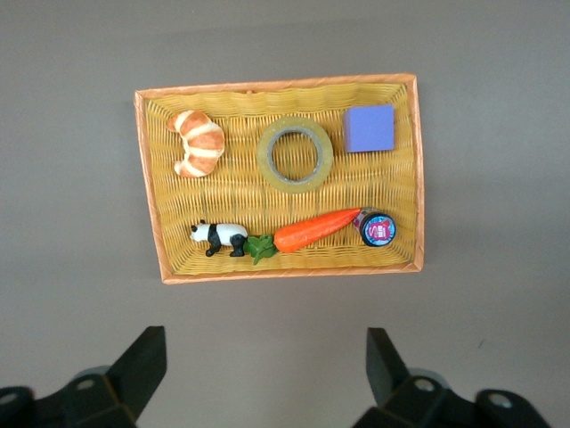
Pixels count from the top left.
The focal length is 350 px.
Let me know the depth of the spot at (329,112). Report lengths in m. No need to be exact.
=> 0.54 metres
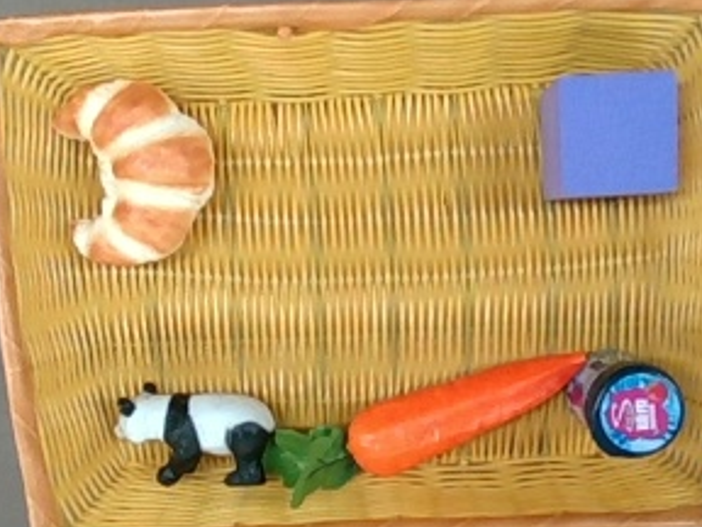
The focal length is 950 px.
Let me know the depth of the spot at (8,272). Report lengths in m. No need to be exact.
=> 0.51 metres
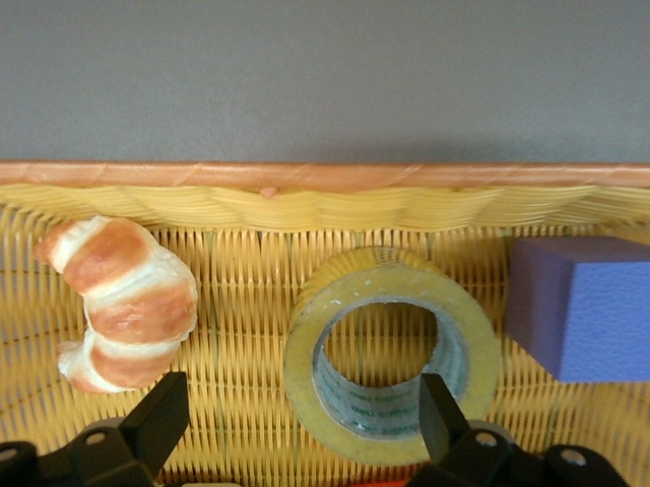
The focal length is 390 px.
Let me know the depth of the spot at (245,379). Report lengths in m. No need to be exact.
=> 0.25 metres
